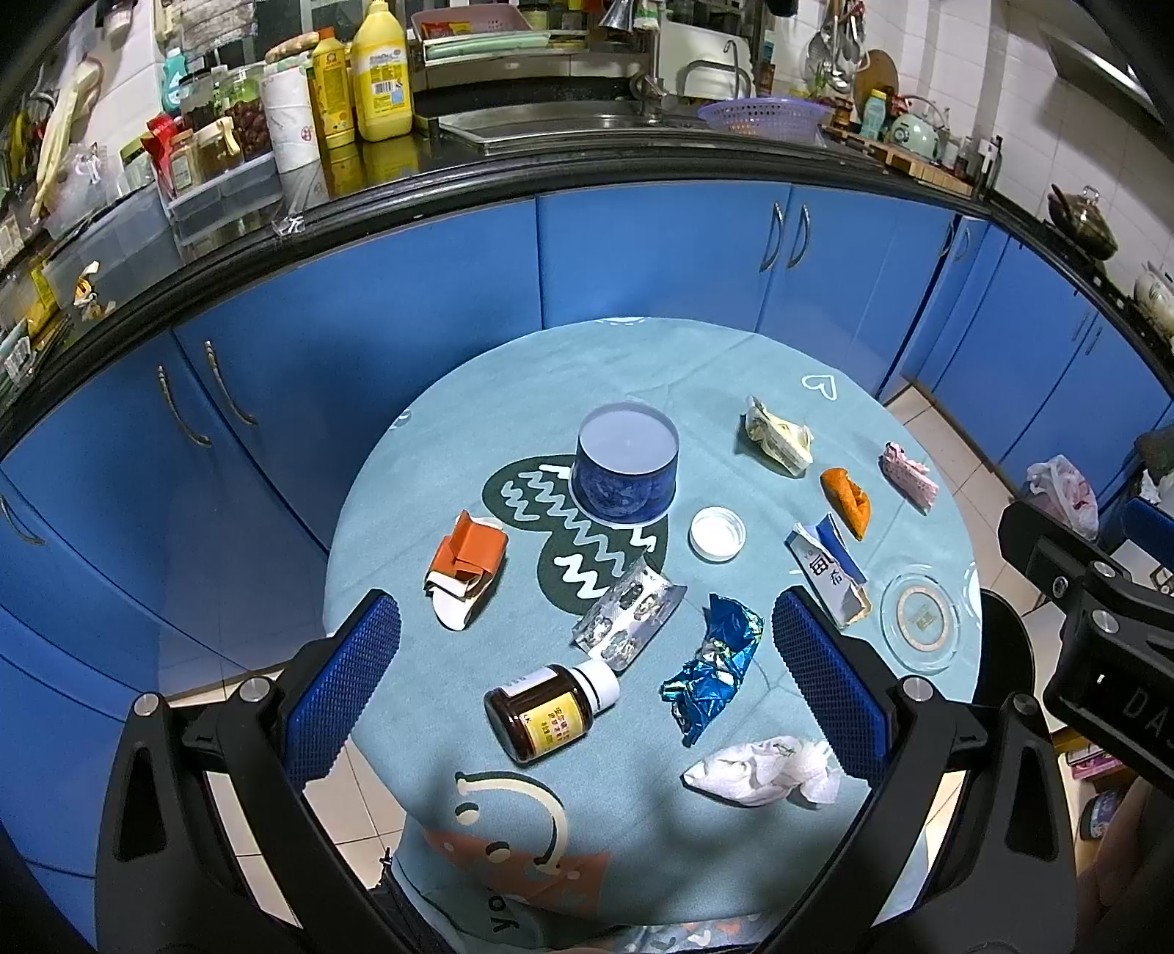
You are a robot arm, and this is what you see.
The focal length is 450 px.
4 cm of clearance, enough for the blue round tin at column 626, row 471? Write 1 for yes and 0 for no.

0

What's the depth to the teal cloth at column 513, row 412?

40.6 cm

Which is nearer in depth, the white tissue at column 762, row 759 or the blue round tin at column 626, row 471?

the white tissue

